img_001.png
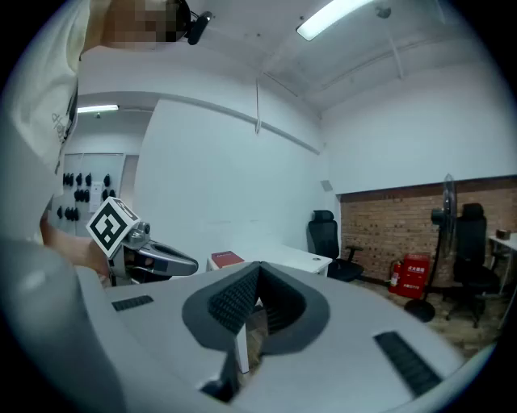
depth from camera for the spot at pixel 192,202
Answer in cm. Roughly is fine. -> 87
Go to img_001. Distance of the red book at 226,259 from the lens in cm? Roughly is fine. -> 80
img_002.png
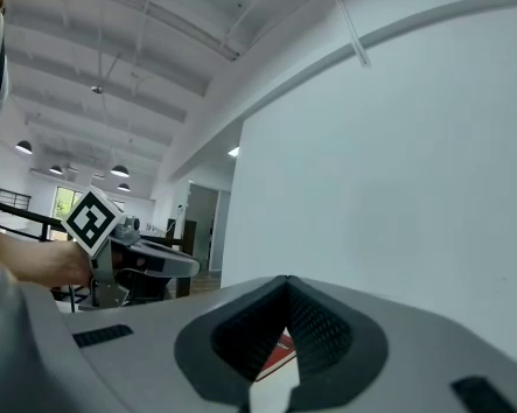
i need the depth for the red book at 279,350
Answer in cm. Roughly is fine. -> 54
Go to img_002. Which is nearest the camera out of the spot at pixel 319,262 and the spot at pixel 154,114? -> spot at pixel 319,262
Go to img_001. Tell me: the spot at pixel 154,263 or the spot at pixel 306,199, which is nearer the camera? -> spot at pixel 154,263
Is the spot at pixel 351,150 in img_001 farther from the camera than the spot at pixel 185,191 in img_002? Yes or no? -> No
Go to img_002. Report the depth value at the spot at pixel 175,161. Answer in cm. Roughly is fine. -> 336
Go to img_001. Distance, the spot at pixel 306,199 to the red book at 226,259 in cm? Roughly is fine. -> 126
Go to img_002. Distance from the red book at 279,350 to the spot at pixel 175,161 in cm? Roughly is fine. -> 358
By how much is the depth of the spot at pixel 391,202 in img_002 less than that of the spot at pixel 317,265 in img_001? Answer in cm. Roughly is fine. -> 31
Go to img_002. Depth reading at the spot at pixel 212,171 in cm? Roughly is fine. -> 497
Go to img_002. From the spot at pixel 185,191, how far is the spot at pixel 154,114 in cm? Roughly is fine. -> 209
